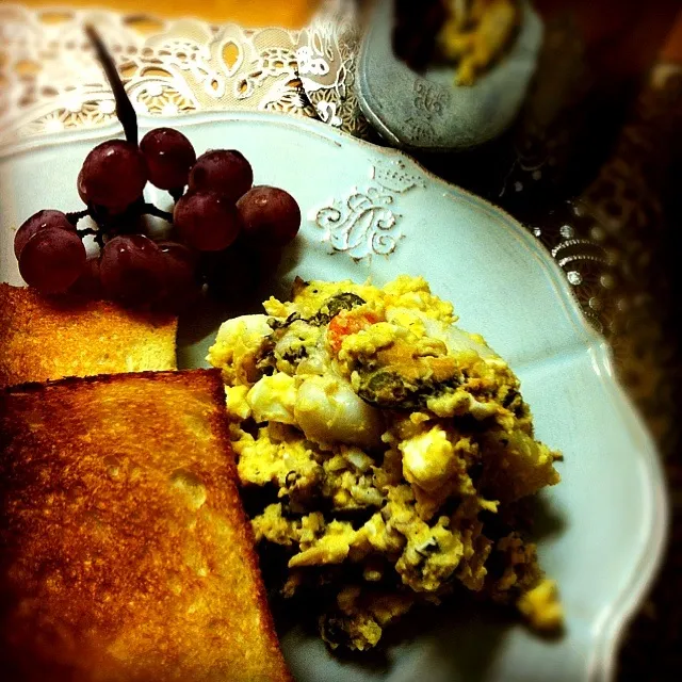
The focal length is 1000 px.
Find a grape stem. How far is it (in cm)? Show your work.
Location: (115, 86)
Endpoints: (91, 23), (136, 145)
Size in the image = sqrt((136 - 91)^2 + (145 - 23)^2) = 130 px
Physical size: about 4.3 cm
Depth = focal length * physical size / size in the image = 1000 * 4.3 / 130 = 33.1 cm
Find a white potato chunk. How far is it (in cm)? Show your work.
Location: (336, 413)
Endpoints: (298, 393), (380, 437)
Size in the image = sqrt((380 - 298)^2 + (437 - 393)^2) = 93 px
Physical size: about 2.7 cm
Depth = focal length * physical size / size in the image = 1000 * 2.7 / 93 = 29.0 cm
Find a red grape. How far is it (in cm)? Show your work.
Location: (113, 176)
Endpoints: (95, 205), (132, 145)
Size in the image = sqrt((132 - 95)^2 + (205 - 145)^2) = 70 px
Physical size: about 2.4 cm
Depth = focal length * physical size / size in the image = 1000 * 2.4 / 70 = 34.3 cm
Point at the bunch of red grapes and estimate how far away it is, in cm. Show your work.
Location: (199, 226)
Endpoints: (14, 247), (297, 207)
Size in the image = sqrt((297 - 14)^2 + (247 - 207)^2) = 286 px
Physical size: about 10.0 cm
Depth = focal length * physical size / size in the image = 1000 * 10.0 / 286 = 35.0 cm
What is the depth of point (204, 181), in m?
0.354
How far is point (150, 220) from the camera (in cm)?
36.9
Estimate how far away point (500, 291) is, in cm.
35.7
